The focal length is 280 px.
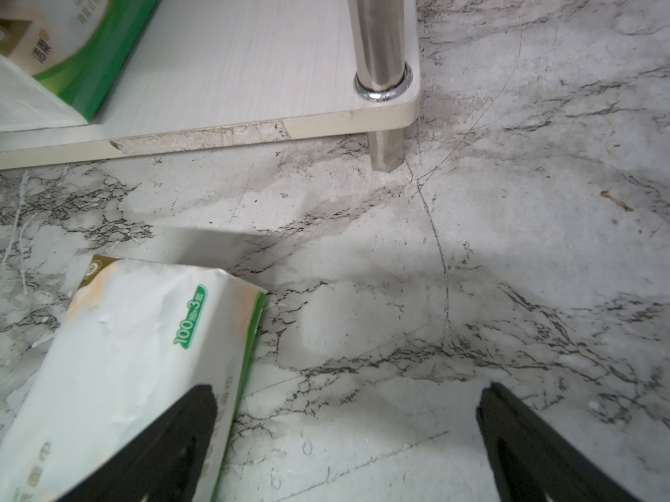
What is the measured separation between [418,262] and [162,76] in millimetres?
208

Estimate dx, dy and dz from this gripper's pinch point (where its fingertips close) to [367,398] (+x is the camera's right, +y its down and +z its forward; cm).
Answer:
(1.3, 2.9, 6.3)

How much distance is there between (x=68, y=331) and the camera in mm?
149

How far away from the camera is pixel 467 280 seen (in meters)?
0.168

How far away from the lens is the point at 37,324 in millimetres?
231

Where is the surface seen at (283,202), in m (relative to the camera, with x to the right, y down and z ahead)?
(-0.039, -0.035, 0.218)

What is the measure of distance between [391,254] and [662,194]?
0.163 metres

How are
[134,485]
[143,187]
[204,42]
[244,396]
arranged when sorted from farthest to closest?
[143,187]
[204,42]
[244,396]
[134,485]

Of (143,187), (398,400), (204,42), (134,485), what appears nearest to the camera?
(134,485)

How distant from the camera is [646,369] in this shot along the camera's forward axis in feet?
0.439

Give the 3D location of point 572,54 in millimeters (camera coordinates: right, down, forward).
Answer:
(183, -141, 204)

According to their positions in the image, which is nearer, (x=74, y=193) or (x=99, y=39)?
(x=99, y=39)

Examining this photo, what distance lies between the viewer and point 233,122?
164 millimetres

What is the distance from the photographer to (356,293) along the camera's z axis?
0.594ft

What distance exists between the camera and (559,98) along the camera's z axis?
0.638ft

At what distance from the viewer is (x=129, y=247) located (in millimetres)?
237

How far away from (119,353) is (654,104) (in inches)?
13.64

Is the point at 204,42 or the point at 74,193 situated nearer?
the point at 204,42

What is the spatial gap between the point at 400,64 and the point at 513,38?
0.163 metres

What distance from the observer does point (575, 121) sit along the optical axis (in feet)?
0.609

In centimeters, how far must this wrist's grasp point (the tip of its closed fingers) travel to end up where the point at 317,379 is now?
7.7

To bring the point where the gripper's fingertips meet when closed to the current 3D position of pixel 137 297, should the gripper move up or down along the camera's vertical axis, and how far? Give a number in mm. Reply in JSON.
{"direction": "up", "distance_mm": 26}

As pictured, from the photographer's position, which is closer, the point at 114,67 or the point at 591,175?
the point at 591,175

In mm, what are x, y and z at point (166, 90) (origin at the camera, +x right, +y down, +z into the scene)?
(-110, -99, 187)

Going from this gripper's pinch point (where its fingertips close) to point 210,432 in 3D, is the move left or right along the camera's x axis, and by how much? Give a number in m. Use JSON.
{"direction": "left", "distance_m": 0.046}

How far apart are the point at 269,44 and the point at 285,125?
65 millimetres

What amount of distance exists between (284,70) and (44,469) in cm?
21.4
